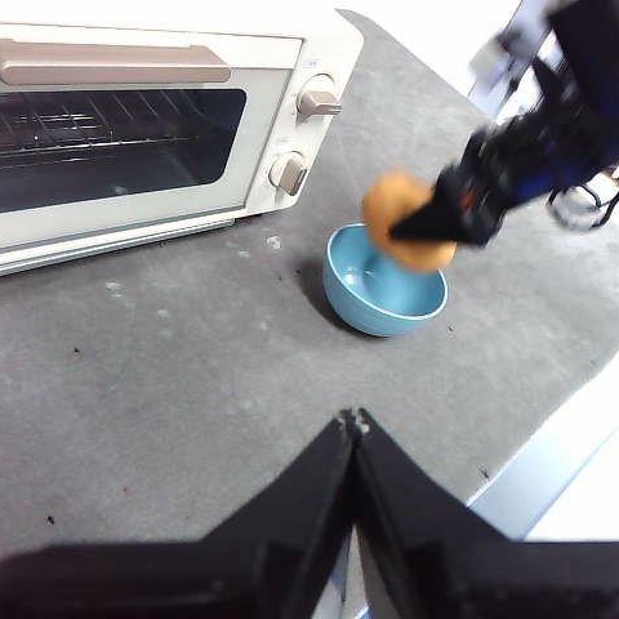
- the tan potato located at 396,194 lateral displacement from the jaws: 4 cm to the right
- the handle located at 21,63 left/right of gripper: left
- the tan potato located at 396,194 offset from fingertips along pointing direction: 39 cm
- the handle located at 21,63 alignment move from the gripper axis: 16 cm to the left, 8 cm up
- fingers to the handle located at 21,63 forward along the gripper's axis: 20 cm
